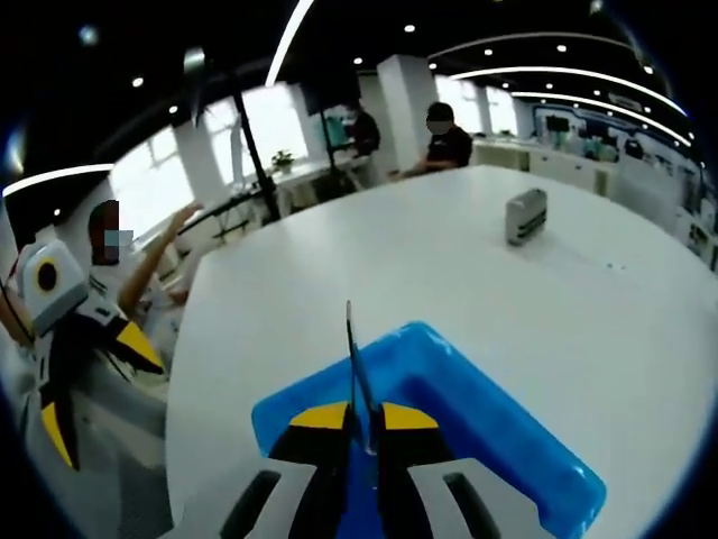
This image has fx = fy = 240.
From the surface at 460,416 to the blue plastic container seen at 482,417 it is 24 mm.
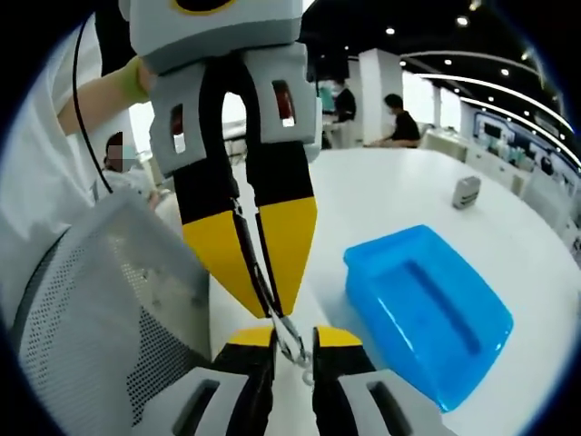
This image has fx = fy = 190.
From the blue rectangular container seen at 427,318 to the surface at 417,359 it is 86 mm.
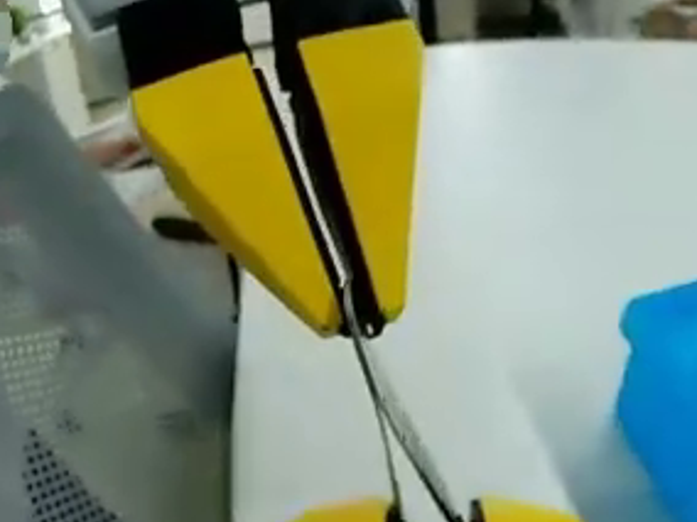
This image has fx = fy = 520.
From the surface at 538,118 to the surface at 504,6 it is 2243 mm.
